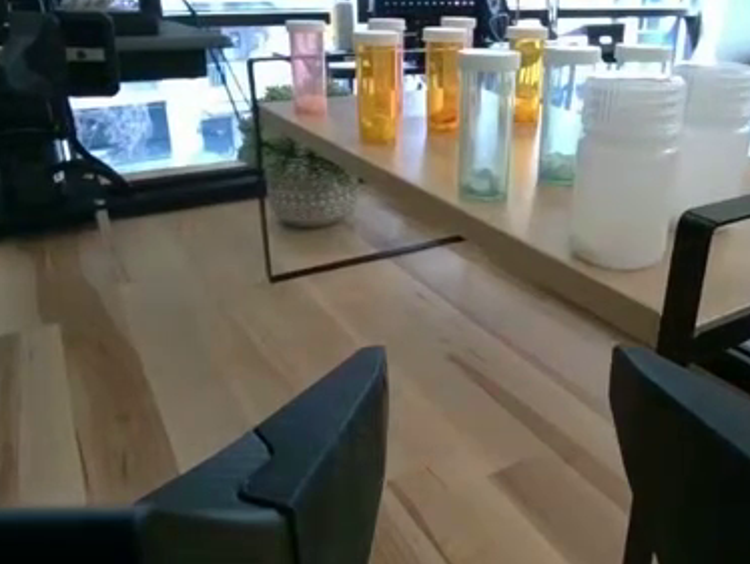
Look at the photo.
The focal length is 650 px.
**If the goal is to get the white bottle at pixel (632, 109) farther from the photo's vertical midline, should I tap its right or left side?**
left

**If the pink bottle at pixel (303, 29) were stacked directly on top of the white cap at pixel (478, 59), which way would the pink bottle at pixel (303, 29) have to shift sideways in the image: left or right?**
right

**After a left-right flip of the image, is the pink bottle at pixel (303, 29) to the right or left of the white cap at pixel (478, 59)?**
right

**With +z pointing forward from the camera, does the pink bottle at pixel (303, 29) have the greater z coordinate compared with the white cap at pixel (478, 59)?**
yes

